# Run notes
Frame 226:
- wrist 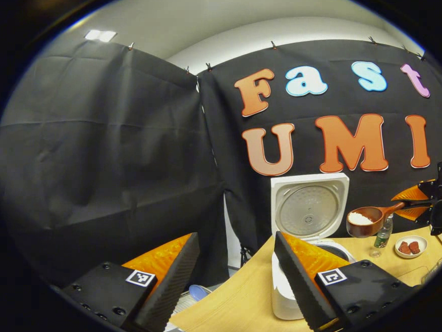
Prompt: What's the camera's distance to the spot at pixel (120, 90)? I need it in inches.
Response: 23.3 inches

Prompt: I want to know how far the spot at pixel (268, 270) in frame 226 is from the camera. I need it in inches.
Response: 19.1 inches

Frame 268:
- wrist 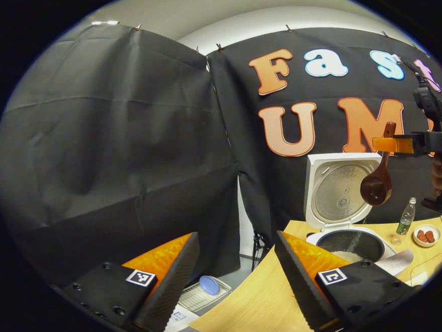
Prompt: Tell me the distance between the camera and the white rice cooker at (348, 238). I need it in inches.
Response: 13.4 inches

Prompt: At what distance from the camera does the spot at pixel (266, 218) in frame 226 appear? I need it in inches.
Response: 40.4 inches

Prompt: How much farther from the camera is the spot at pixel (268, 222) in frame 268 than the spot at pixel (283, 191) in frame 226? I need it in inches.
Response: 27.6 inches

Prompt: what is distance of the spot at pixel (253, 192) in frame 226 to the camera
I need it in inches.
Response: 42.8 inches

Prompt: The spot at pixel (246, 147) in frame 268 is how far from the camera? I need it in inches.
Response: 41.9 inches

